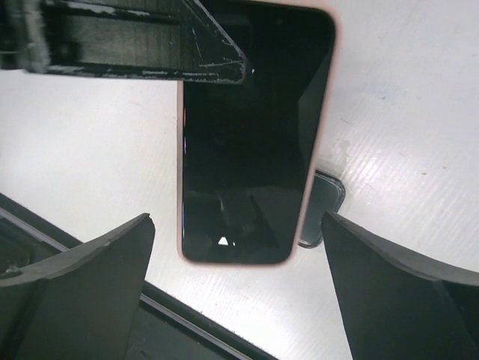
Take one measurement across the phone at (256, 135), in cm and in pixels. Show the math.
Real size ≈ 7.4 cm
Edge pixels: (181, 124), (314, 144)
Apparent size = √((314 - 181)² + (144 - 124)²) = 134 px
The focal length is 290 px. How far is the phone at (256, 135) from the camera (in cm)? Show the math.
Depth = focal length × real size / apparent size = 290 × 7.4 / 134 = 16.0 cm
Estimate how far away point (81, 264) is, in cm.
8.3
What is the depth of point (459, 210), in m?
0.263
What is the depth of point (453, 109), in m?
0.247
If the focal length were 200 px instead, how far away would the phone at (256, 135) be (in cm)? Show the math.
Depth = focal length × real size / apparent size = 200 × 7.4 / 134 = 11.0 cm
